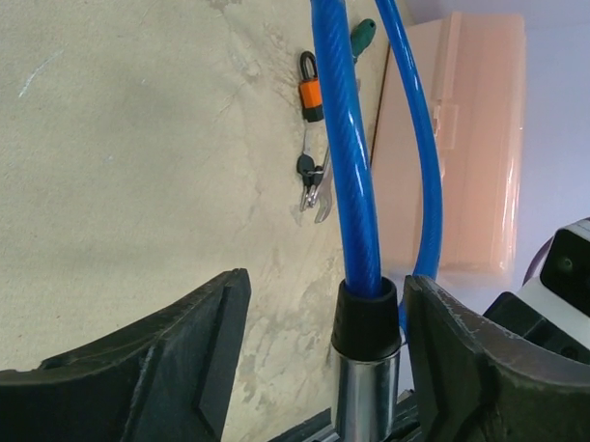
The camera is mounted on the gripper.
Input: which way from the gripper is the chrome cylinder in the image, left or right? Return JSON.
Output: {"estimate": "right"}
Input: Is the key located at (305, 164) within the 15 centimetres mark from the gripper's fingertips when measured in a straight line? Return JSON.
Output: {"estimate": false}
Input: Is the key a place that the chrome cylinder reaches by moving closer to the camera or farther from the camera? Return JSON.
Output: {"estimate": "farther"}
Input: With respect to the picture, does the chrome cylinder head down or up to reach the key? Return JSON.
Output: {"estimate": "up"}
